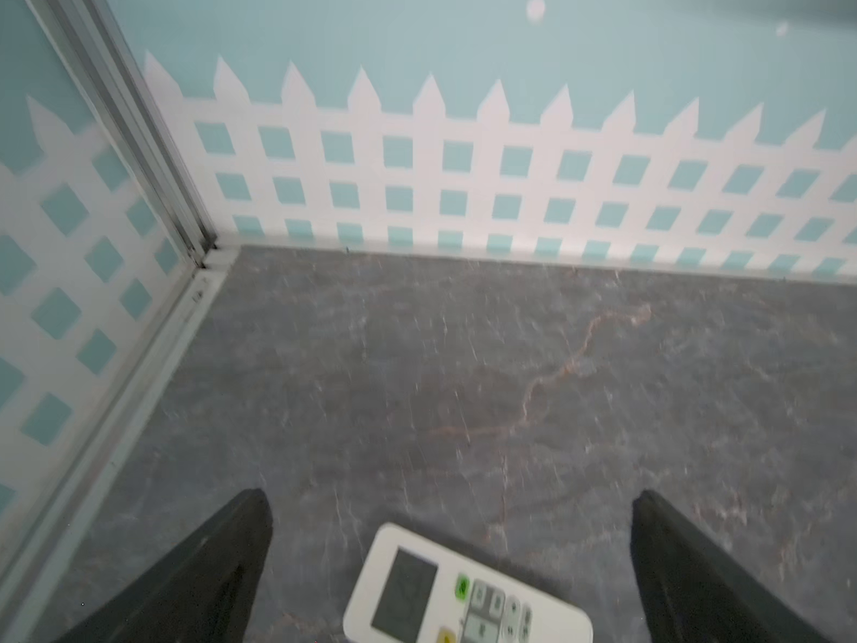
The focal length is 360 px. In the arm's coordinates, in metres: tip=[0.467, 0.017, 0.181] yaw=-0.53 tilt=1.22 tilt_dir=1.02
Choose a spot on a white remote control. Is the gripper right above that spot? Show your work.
White remote control: pixel (425, 596)
Going straight down, the gripper lands at: (423, 602)
Gap right in the image: about 0.002 m
Gap up in the image: about 0.003 m
Image right, in the arm's axes = (cos(yaw), sin(yaw)) = (cos(-0.53), sin(-0.53)) = (0.863, -0.506)
Image up, in the arm's axes = (-sin(yaw), cos(yaw)) = (0.506, 0.863)
Move = gap right * image right + gap up * image up = 0.002 * (0.863, -0.506) + 0.003 * (0.506, 0.863) = (0.003, 0.002) m
Goal = tip + move = (0.467, 0.017) + (0.003, 0.002) = (0.470, 0.019) m
Length of the move = sqrt(0.003^2 + 0.002^2) = 0.004 m
Lined up (within 0.02 m)? 0.004 < 0.02, so yes
